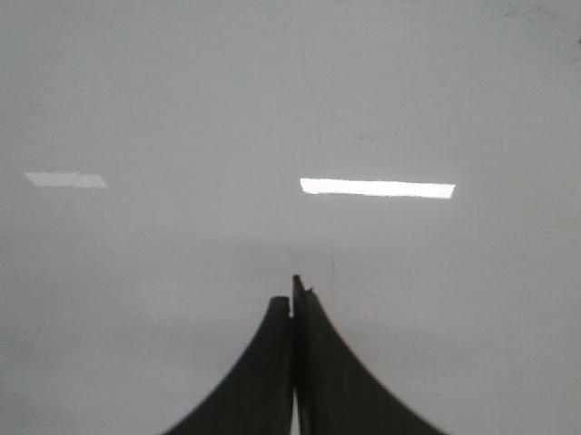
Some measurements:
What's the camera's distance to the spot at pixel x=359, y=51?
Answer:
~0.326 metres
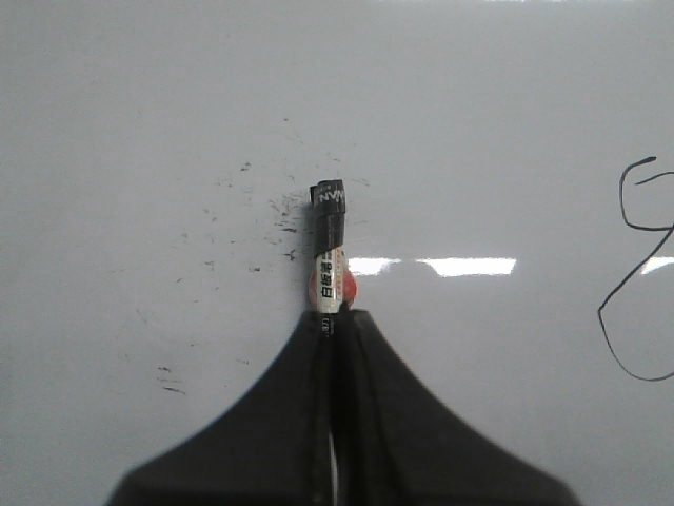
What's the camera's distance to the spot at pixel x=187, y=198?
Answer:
~0.332 metres
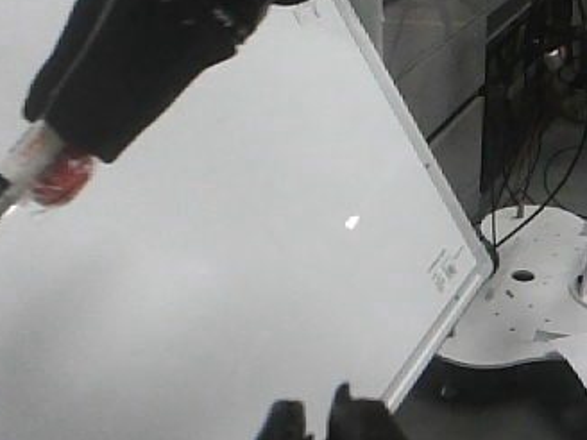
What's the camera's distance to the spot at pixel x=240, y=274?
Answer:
~0.610 metres
